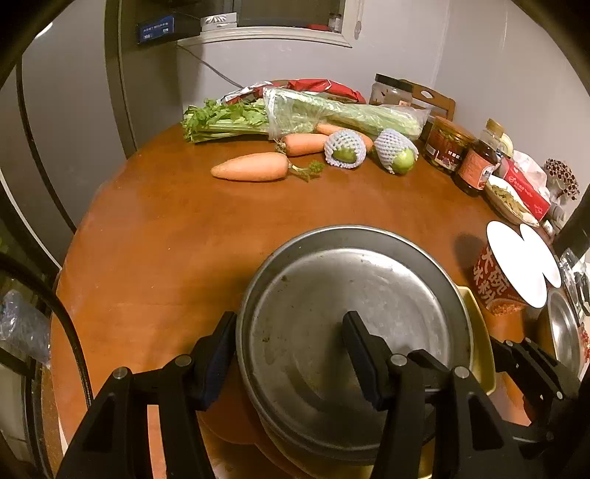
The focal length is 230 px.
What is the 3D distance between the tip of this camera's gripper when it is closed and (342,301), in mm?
32

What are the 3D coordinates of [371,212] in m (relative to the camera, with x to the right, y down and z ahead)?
(0.087, -0.050, 0.237)

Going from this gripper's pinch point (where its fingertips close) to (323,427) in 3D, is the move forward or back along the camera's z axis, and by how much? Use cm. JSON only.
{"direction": "back", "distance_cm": 4.0}

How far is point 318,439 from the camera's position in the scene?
0.278 ft

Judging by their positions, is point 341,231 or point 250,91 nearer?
point 341,231

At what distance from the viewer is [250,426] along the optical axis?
10.7 cm

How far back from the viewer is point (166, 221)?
20.3cm

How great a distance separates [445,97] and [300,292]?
1.47 m

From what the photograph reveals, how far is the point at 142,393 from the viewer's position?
61mm

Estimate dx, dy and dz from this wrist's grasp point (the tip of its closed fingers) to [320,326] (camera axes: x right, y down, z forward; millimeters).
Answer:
(16, 5, -5)

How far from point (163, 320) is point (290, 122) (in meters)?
0.30

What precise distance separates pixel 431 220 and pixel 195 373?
0.942 feet

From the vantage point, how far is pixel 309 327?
0.12 meters

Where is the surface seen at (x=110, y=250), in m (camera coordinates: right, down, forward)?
(-0.183, -0.007, 0.174)

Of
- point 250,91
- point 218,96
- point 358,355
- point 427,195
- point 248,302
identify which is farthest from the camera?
point 218,96

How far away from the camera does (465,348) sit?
0.10 m

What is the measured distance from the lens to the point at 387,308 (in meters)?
0.13

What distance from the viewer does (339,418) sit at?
9.4 centimetres

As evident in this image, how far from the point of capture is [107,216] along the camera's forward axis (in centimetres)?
20.3

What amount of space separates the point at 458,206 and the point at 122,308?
0.44 meters

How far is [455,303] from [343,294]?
80 millimetres

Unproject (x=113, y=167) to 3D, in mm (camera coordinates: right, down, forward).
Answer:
(-615, -308, 545)

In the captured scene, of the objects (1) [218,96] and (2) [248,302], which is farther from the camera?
(1) [218,96]

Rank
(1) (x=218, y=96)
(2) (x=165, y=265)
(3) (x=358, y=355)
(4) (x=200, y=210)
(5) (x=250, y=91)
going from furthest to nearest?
(1) (x=218, y=96) → (5) (x=250, y=91) → (4) (x=200, y=210) → (2) (x=165, y=265) → (3) (x=358, y=355)

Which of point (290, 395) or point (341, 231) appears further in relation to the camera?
point (341, 231)

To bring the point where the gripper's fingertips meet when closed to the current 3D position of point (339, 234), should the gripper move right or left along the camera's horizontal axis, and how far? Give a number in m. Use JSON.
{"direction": "right", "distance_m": 0.031}

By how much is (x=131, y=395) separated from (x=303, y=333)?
0.307 ft
